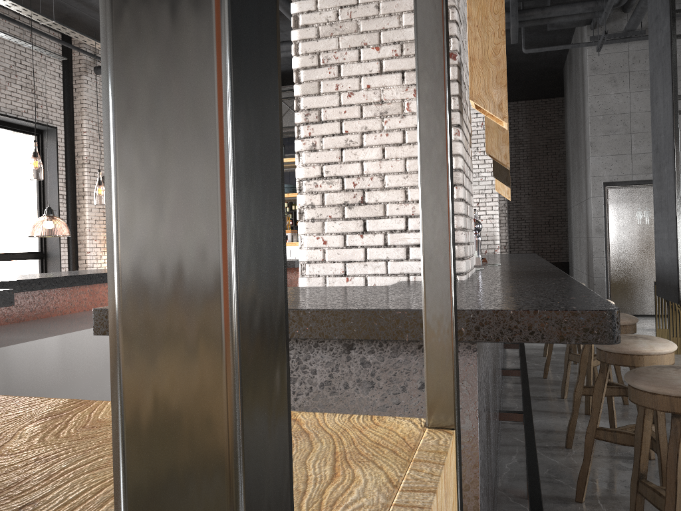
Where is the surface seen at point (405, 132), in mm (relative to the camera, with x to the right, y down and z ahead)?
(308, -528, 2797)

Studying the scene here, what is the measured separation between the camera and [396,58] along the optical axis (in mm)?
2804

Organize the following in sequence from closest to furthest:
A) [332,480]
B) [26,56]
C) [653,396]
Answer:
[332,480] → [653,396] → [26,56]

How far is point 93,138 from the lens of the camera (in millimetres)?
10282

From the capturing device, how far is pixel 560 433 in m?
3.80

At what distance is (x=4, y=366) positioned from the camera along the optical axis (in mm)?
3240

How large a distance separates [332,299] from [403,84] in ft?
4.19

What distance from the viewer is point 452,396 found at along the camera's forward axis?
0.71 metres

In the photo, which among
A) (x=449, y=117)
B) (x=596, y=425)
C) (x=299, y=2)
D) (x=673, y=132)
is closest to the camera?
(x=449, y=117)

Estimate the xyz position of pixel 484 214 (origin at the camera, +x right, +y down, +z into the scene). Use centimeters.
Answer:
(233, -47, 954)

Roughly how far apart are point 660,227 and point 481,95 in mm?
4600

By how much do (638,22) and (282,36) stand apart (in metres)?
5.72

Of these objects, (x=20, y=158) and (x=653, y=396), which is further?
(x=20, y=158)

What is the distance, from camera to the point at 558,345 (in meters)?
6.88

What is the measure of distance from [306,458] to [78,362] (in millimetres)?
3605

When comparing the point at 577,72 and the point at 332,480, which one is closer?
the point at 332,480

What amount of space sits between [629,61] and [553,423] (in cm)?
700

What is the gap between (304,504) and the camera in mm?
513

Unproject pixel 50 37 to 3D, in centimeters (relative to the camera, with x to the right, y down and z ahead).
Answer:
(-424, -301, 862)

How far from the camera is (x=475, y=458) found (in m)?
1.64

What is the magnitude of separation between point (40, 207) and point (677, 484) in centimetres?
1015

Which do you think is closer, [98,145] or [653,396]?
[653,396]

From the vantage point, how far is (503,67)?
2035 mm
